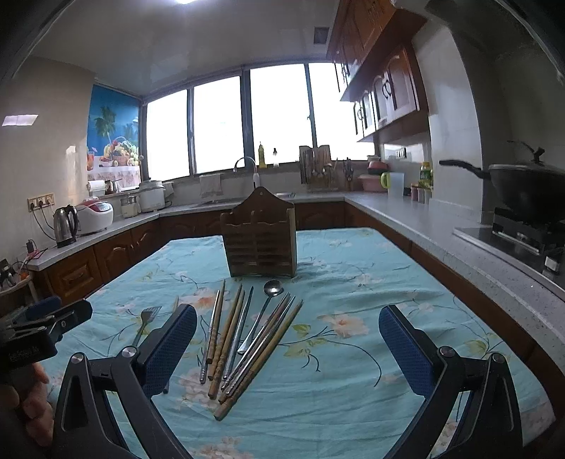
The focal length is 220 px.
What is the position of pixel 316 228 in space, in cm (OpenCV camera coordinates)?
(20.0, -9.8, 149.8)

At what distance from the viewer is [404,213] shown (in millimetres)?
738

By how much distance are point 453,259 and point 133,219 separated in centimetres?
192.2

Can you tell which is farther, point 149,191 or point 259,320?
point 149,191

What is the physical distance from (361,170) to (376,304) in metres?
1.72

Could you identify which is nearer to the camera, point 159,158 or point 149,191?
point 149,191

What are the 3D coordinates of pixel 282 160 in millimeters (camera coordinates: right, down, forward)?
(-46, -815, 2052)

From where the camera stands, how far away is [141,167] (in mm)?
2060

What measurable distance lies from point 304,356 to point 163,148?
2.64m

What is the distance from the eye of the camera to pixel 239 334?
27.8 centimetres

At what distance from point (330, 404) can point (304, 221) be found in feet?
4.47

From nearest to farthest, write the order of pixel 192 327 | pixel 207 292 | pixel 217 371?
pixel 192 327 → pixel 217 371 → pixel 207 292

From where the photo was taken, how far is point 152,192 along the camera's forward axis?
5.695 feet

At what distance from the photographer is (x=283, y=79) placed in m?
1.83

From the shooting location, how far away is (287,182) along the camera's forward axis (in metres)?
1.96

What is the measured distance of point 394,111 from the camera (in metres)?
0.94

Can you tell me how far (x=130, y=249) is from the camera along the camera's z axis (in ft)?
3.88

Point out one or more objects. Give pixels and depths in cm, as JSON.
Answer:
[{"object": "wooden utensil holder", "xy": [260, 240], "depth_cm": 43.3}, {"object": "cloth-covered counter", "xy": [406, 268], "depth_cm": 41.8}]
